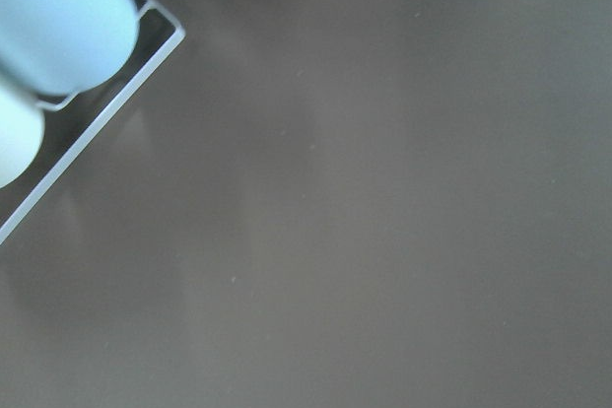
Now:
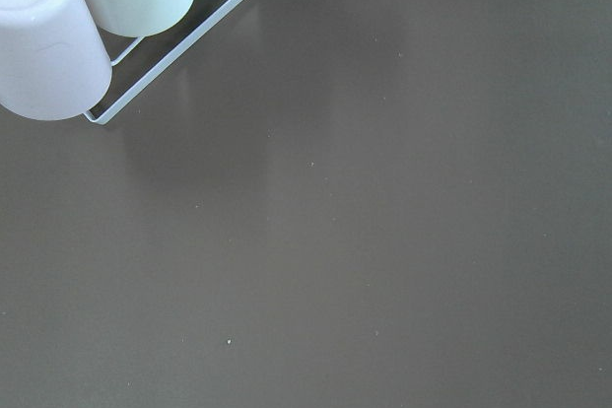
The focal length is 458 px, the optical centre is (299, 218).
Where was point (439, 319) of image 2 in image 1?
[419, 386]
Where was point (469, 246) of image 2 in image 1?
[446, 308]
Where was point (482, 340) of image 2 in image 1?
[465, 404]
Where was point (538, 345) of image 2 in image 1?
[522, 405]
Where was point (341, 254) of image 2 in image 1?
[312, 324]
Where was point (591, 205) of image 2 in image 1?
[567, 258]
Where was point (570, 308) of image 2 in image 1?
[552, 365]
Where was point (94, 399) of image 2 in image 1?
out of view
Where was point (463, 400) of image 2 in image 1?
out of view
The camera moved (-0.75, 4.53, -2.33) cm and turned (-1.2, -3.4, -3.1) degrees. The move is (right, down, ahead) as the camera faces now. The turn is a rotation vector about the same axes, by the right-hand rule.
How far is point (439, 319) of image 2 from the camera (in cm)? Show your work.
Same point in image 1: (419, 386)
Lens distortion: small
Corrected for the turn = (419, 386) rotated by (1.2, 3.4, 3.1) degrees = (438, 385)
Parallax in y = 385 − 319 = 66 px
Pixels from centre = 385 − 218 = 167 px
Depth = (focal length × move down − pixels from centre × move ahead) / parallax = (458 × 4.53 − 167 × (-2.33)) / 66 = (2074.74 − (-389.11)) / 66 = 2463.85 / 66 = 37.3 cm
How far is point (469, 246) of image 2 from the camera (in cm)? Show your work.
Same point in image 1: (446, 308)
Lens distortion: small
Corrected for the turn = (446, 308) rotated by (1.2, 3.4, 3.1) degrees = (471, 309)
Parallax in y = 309 − 246 = 63 px
Pixels from centre = 309 − 218 = 91 px
Depth = (focal length × move down − pixels from centre × move ahead) / parallax = (458 × 4.53 − 91 × (-2.33)) / 63 = (2074.74 − (-212.03)) / 63 = 2286.77 / 63 = 36.3 cm
